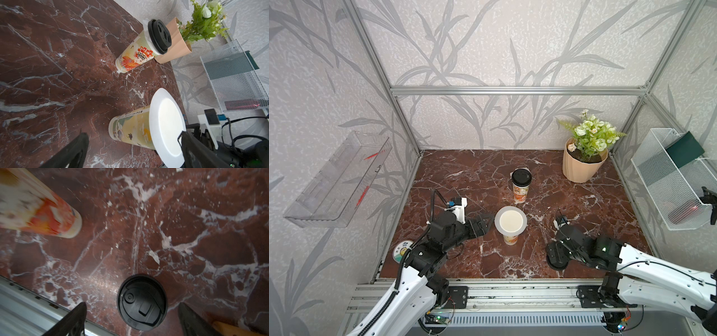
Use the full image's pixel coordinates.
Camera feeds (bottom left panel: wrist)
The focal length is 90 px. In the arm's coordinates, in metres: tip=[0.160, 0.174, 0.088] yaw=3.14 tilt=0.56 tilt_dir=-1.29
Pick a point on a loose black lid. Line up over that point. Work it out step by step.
Loose black lid: at (142, 301)
Spot straight below the gripper: (138, 288)
Error right in the image ~ 0.006 m
Error up in the image ~ -0.020 m
Image right, in the arm's axes = (cos(yaw), sin(yaw)) = (cos(3.14), sin(3.14)) = (-1.000, 0.002)
Image up, in the arm's axes = (-sin(yaw), cos(yaw)) = (-0.002, -1.000)
Move = error right * image right + error up * image up = 0.006 * (-1.000, 0.002) + (-0.020) * (-0.002, -1.000) = (-0.006, 0.020) m
New position = tip + move = (0.160, 0.174) + (-0.006, 0.020) = (0.154, 0.194) m
Distance to move = sqrt((-0.006)**2 + 0.020**2) = 0.021 m
Already lined up (within 0.02 m)? 0.021 >= 0.02, so no
